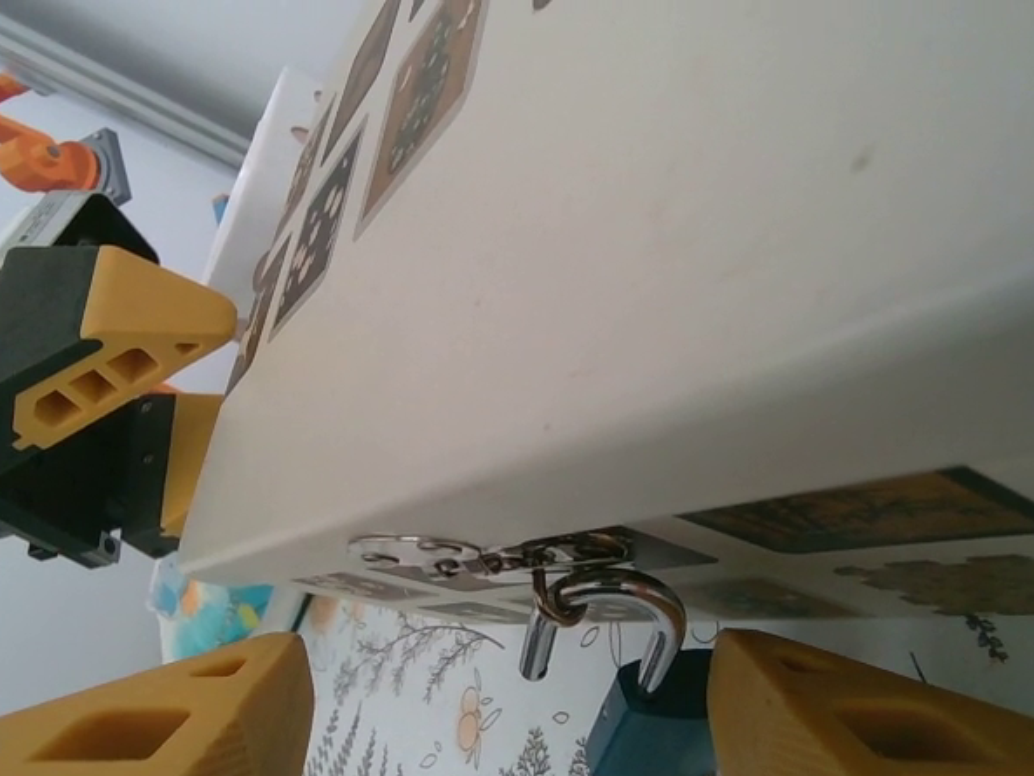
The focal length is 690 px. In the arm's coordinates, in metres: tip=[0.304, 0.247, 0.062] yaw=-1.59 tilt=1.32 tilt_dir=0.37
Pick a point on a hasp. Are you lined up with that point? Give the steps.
Hasp: pixel (471, 558)
Where the gripper would land if lowered straight down: (637, 693)
Error right in the image ≈ 0.012 m (measured parallel to the ground, though from here the point appears left of the landing spot)
Error up in the image ≈ 0.007 m
Image right, in the arm's axes = (cos(yaw), sin(yaw)) = (cos(-1.59), sin(-1.59)) = (-0.019, -1.000)
Image up, in the arm's axes = (-sin(yaw), cos(yaw)) = (1.000, -0.019)
Move = error right · image right + error up · image up = 0.012 · (-0.019, -1.000) + 0.007 · (1.000, -0.019) = (0.007, -0.012) m
Goal = tip + move = (0.304, 0.247) + (0.007, -0.012) = (0.311, 0.235) m
Distance to move = √(0.007² + (-0.012)²) = 0.014 m
Lined up (within 0.02 m)? 0.014 < 0.02, so yes
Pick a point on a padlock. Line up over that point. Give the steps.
Padlock: pixel (647, 729)
Where the gripper would land if lowered straight down: (637, 693)
Error right in the image ≈ -0.003 m
Error up in the image ≈ -0.005 m
Image right, in the arm's axes = (cos(yaw), sin(yaw)) = (cos(-1.59), sin(-1.59)) = (-0.019, -1.000)
Image up, in the arm's axes = (-sin(yaw), cos(yaw)) = (1.000, -0.019)
Move = error right · image right + error up · image up = -0.003 · (-0.019, -1.000) + (-0.005) · (1.000, -0.019) = (-0.005, 0.003) m
Goal = tip + move = (0.304, 0.247) + (-0.005, 0.003) = (0.299, 0.250) m
Distance to move = √((-0.005)² + 0.003²) = 0.006 m
Lined up already (within 0.02 m)? 0.006 < 0.02, so yes
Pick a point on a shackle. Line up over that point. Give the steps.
Shackle: pixel (618, 595)
Where the gripper would land if lowered straight down: (637, 693)
Error right in the image ≈ 0.018 m (measured parallel to the ground, though from here the point appears left of the landing spot)
Error up in the image ≈ 0.004 m
Image right, in the arm's axes = (cos(yaw), sin(yaw)) = (cos(-1.59), sin(-1.59)) = (-0.019, -1.000)
Image up, in the arm's axes = (-sin(yaw), cos(yaw)) = (1.000, -0.019)
Move = error right · image right + error up · image up = 0.018 · (-0.019, -1.000) + 0.004 · (1.000, -0.019) = (0.004, -0.018) m
Goal = tip + move = (0.304, 0.247) + (0.004, -0.018) = (0.308, 0.229) m
Distance to move = √(0.004² + (-0.018)²) = 0.018 m
Lined up already (within 0.02 m)? 0.018 < 0.02, so yes
